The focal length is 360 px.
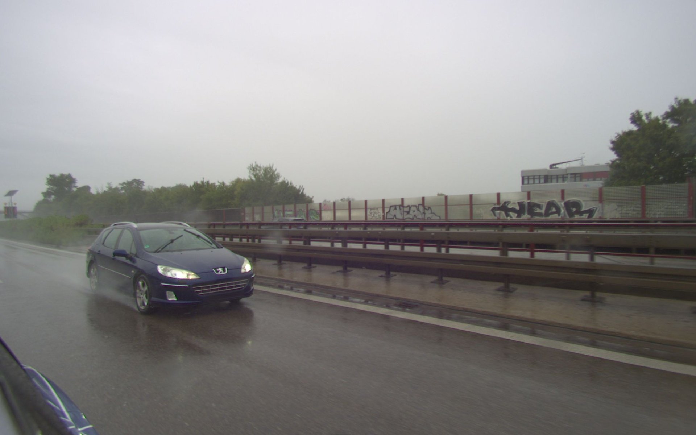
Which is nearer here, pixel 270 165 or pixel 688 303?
pixel 688 303

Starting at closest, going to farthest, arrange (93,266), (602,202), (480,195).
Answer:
(93,266)
(602,202)
(480,195)

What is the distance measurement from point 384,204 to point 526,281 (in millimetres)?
25428

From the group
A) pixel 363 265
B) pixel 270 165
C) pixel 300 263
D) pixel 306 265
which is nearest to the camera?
pixel 363 265

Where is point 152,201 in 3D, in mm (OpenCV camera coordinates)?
(-36787, -2816, 69892)

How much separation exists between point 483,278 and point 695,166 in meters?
21.1

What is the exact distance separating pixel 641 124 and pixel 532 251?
2180 cm

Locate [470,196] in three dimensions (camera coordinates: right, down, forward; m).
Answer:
(9.51, -1.41, 26.95)

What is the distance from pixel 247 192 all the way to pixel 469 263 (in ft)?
143

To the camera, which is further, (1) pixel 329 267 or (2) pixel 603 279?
(1) pixel 329 267

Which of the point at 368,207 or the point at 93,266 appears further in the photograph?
the point at 368,207

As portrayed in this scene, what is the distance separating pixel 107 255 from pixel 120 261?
476 mm

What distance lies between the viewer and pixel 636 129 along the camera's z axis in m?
22.9

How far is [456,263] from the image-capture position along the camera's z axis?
272 inches

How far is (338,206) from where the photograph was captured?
36040 mm

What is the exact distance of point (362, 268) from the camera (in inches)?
376

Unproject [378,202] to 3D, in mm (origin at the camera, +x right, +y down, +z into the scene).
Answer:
(3219, -1231, 32790)

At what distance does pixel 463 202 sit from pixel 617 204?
366 inches

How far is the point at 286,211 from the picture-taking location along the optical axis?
136ft

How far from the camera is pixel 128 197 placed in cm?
7554

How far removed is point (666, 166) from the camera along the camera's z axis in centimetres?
2127

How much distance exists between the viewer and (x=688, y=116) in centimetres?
2102

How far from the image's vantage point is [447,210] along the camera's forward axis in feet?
93.1
